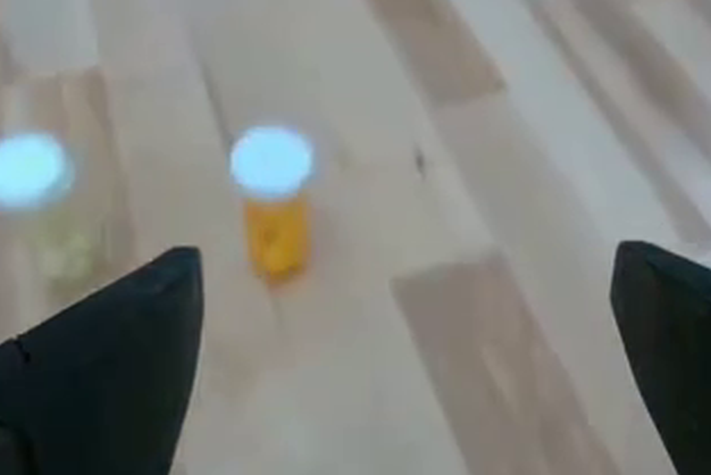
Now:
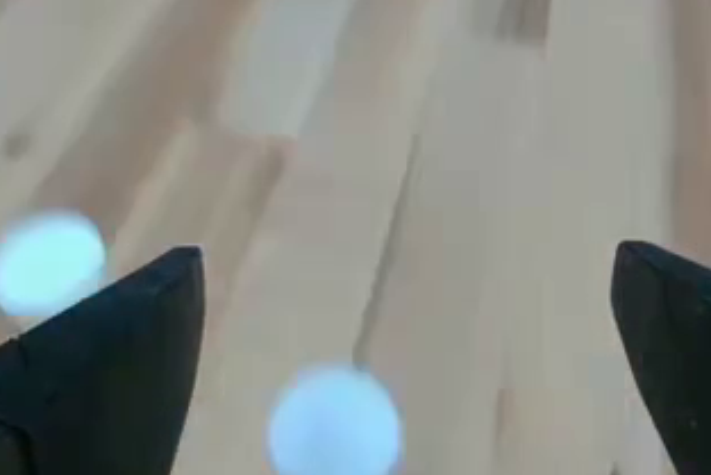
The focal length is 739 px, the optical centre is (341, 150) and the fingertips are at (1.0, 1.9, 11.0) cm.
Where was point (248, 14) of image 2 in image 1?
out of view
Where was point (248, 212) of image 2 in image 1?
[99, 126]
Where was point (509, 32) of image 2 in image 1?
out of view
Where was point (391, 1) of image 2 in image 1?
out of view
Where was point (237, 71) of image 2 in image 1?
[19, 35]
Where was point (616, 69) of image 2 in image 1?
out of view
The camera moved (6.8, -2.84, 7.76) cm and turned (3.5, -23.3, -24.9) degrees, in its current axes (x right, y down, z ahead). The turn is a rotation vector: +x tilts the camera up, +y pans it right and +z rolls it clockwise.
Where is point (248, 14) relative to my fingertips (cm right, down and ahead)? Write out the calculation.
Match in image 1: out of view, so can't triangulate
Estimated depth ≈ 33.0 cm
Right of the camera = (x − centre x) × depth / focal length = (248 − 341) × 33.0 / 739 = -4.2 cm
Down from the camera = (y − centre y) × depth / focal length = (14 − 150) × 33.0 / 739 = -6.1 cm
Offset = (right, down, depth) − fingertips = (-4.2, -6.1, 33.0) − (1.0, 1.9, 11.0) = (-5.2, -8.0, 22.0) cm
Between the fingers? no
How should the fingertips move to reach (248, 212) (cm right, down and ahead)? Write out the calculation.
Match in image 1: (99, 126)
Lens distortion: small
With the camera's turn undone = (99, 126) rotated by (-3.5, 23.3, 24.9) degrees = (420, 139)
Shift in x = 420 − 248 = 172 px
Pixels from centre = 420 − 341 = 79 px
Depth = (focal length × move right − pixels from centre × move ahead) / shift = (739 × 6.8 − 79 × 7.76) / 172 = (5025.2 − 613.04) / 172 = 4412.16 / 172 = 25.7 cm
Right of the camera = (x − centre x) × depth / focal length = (248 − 341) × 25.7 / 739 = -3.2 cm
Down from the camera = (y − centre y) × depth / focal length = (212 − 150) × 25.7 / 739 = 2.2 cm
Offset = (right, down, depth) − fingertips = (-3.2, 2.2, 25.7) − (1.0, 1.9, 11.0) = (-4.2, 0.3, 14.7) cm
Between the fingers? no
